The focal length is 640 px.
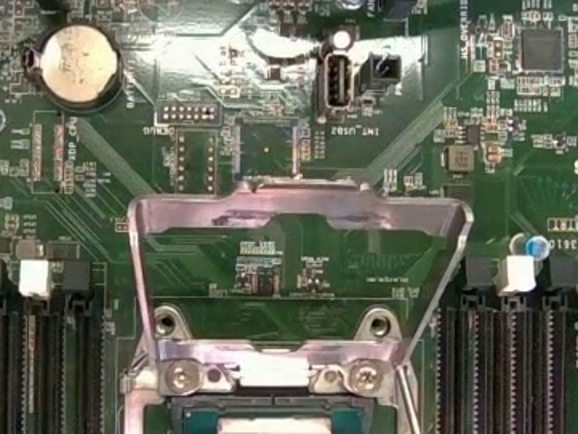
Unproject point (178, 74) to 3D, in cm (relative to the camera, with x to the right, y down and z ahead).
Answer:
(-2.9, -3.8, 16.7)

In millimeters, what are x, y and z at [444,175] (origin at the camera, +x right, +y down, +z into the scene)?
(41, -11, 174)

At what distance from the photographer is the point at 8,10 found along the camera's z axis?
16.2 centimetres

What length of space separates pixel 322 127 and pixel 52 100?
7.1 centimetres

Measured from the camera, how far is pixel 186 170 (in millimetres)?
166

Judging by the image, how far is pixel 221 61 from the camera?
0.168m

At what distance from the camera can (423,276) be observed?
171 mm

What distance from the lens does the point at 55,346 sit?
0.511 feet

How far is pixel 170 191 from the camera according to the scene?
165mm

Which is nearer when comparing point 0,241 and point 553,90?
point 0,241

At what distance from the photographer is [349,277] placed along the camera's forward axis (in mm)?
169

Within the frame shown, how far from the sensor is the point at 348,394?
0.164 metres

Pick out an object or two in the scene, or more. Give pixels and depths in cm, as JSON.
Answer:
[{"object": "green motherboard", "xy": [200, 16], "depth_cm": 16.8}]

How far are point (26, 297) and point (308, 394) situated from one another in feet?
0.243

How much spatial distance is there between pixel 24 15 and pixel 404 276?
0.121 meters

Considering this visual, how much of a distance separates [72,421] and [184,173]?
70 mm
